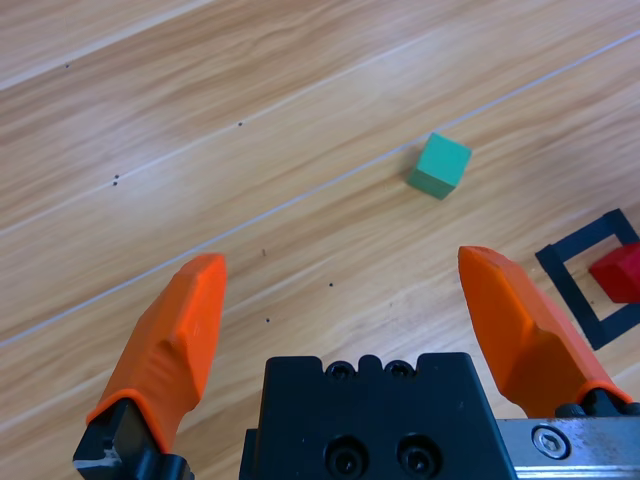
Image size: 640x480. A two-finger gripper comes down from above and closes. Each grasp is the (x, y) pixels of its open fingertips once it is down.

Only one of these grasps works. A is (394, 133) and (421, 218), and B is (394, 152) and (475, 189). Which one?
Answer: B

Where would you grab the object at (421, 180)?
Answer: [[404, 158], [463, 185]]

